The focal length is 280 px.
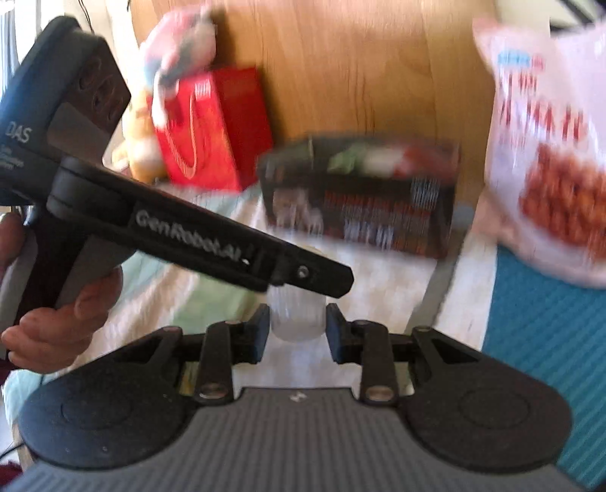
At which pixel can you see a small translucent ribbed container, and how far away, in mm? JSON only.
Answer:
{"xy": [297, 318], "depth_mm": 124}

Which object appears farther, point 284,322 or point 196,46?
point 196,46

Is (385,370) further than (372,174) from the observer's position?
No

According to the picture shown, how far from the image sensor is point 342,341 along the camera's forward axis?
0.092 meters

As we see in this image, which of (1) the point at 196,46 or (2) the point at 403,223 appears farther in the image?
(1) the point at 196,46

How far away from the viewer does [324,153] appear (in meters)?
0.351

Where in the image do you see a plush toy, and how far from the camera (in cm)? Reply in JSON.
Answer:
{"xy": [177, 49], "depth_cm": 32.7}

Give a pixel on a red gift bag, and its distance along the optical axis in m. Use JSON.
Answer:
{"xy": [215, 128], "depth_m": 0.384}

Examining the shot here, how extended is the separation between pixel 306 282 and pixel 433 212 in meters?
0.171

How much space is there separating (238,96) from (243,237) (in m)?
0.370

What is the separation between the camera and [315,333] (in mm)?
126

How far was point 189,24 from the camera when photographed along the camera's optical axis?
1.066 feet

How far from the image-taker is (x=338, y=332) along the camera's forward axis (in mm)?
99

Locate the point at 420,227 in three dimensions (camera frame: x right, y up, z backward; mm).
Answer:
(109, 13, -229)

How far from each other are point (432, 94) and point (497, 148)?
12.1cm

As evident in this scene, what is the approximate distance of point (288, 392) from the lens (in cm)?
5.5

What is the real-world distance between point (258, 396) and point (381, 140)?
33.4cm

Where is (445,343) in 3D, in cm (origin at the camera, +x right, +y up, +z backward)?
(4.7, -3.2, -7.5)

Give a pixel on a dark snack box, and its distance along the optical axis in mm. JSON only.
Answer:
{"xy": [360, 197], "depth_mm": 246}

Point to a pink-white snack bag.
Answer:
(548, 151)

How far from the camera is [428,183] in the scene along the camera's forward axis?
205 mm

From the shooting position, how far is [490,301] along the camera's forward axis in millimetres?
179
